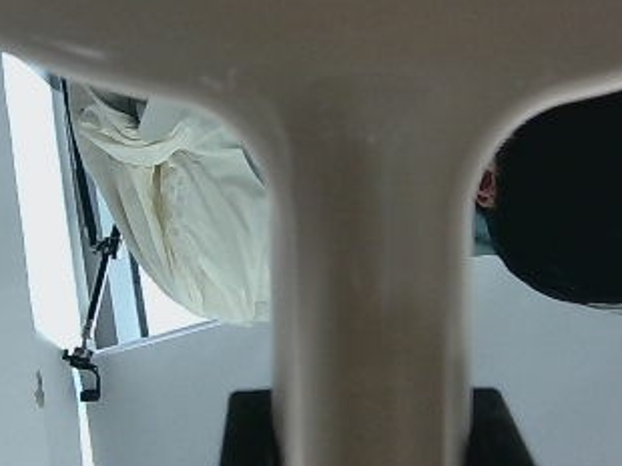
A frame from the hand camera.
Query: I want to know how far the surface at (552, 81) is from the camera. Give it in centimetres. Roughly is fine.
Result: about 14 cm
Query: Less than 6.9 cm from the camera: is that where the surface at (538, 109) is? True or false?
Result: false
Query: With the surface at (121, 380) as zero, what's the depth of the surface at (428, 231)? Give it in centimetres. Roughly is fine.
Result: about -145 cm
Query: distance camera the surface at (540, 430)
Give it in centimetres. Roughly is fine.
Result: about 133 cm
